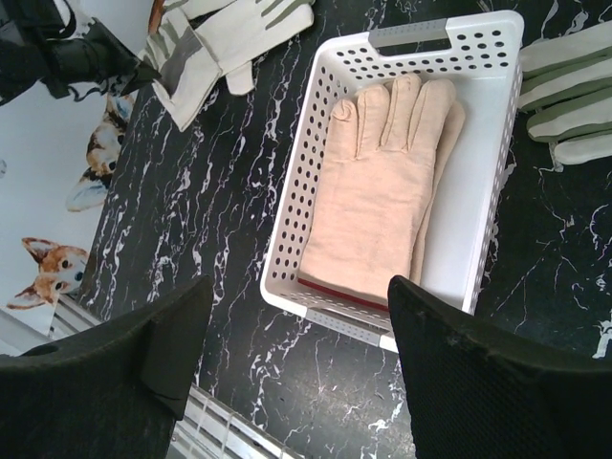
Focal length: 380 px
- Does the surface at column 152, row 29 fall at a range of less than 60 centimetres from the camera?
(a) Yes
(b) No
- (b)
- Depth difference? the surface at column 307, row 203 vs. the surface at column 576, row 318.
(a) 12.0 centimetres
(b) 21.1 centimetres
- (a)
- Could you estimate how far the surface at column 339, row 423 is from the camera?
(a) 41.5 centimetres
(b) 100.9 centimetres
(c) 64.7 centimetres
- (a)
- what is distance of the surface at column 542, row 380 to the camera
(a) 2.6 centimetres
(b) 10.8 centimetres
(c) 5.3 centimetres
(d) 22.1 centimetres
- (c)
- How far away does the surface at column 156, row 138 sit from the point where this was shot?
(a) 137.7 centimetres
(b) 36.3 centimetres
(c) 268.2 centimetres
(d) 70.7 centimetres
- (d)
